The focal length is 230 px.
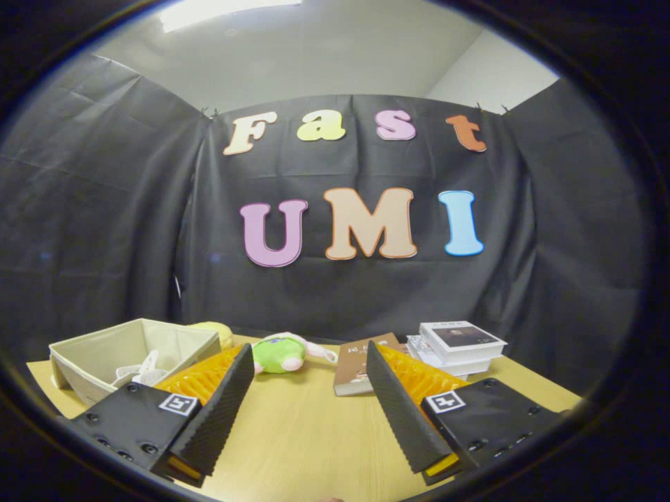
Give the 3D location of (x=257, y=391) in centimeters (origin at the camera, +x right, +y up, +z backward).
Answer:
(-16.4, -35.5, -39.0)

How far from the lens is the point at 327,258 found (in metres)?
0.93

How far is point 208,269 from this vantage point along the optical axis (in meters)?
0.97

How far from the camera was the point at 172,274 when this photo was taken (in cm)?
91.2

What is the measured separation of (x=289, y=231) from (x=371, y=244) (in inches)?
13.48

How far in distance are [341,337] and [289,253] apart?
1.539ft

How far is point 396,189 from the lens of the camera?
0.90m

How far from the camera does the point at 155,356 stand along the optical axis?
300mm

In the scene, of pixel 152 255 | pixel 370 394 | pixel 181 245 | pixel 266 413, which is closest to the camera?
pixel 266 413

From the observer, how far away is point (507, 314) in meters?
0.79

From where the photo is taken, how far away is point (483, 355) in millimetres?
403

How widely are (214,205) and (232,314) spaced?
0.61m

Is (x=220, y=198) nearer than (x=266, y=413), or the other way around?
(x=266, y=413)

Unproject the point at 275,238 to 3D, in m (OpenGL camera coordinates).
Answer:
(-0.254, 0.065, -0.952)

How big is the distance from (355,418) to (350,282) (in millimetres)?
637

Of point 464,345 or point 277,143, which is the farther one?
point 277,143

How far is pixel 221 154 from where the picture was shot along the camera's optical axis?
1.00 metres

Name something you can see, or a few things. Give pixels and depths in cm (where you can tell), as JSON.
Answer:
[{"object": "storage box", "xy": [93, 352]}, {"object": "books", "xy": [460, 343], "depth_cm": 46.5}, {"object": "desk", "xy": [310, 432]}, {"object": "plush toy", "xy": [278, 353], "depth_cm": 46.3}]
